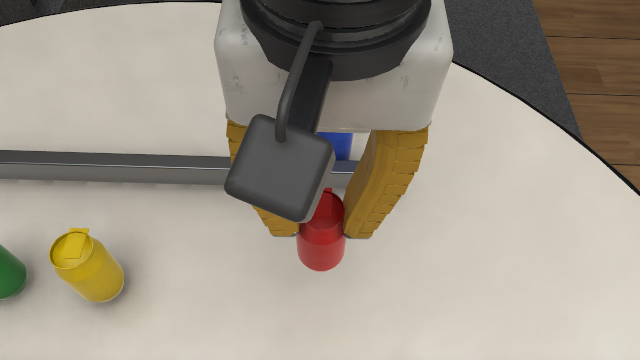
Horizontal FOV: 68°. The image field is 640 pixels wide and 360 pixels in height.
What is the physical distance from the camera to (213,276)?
402mm

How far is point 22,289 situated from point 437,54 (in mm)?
388

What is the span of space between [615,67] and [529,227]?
4.881 feet

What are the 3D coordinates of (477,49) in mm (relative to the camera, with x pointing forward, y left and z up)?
(1626, -544, 450)

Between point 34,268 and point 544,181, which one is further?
point 544,181

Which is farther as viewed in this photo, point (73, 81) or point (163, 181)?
point (73, 81)

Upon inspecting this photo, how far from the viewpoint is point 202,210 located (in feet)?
1.434

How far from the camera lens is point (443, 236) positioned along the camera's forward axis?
42.9 centimetres

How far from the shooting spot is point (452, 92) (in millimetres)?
529

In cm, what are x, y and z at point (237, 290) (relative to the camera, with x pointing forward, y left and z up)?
(39.6, 6.9, -9.3)

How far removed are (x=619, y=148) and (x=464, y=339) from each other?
4.316 ft

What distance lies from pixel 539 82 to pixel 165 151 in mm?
1415

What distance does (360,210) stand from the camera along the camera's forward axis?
0.278m

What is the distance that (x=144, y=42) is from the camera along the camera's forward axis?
560 mm

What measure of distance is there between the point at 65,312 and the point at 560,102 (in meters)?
1.522

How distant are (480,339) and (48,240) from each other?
0.379 metres

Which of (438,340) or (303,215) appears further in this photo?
(438,340)

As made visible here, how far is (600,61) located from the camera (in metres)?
1.621

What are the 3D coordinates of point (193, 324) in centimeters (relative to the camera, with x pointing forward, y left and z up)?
(37.9, 10.2, -11.6)

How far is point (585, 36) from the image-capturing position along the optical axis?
1691mm

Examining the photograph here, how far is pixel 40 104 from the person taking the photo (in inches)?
19.78

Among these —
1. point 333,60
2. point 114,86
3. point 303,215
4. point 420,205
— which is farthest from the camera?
point 114,86

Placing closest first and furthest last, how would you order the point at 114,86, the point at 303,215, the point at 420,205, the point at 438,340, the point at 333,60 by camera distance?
the point at 303,215
the point at 333,60
the point at 438,340
the point at 420,205
the point at 114,86
